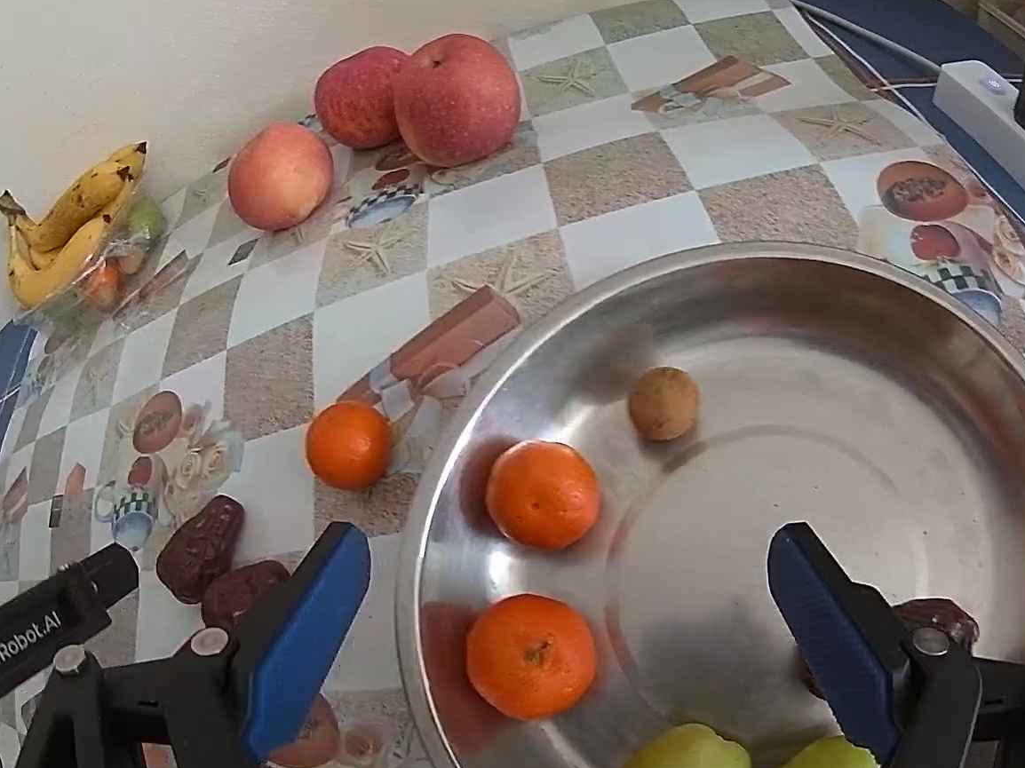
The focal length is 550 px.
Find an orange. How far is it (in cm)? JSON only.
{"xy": [530, 653], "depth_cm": 13.7}
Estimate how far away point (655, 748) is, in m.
0.13
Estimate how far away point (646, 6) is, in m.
0.34
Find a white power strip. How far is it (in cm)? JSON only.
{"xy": [974, 96], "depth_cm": 21.8}
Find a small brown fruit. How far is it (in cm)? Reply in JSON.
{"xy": [663, 400], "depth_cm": 17.8}
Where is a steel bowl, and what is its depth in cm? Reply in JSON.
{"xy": [861, 405], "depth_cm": 18.0}
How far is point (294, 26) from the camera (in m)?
0.33
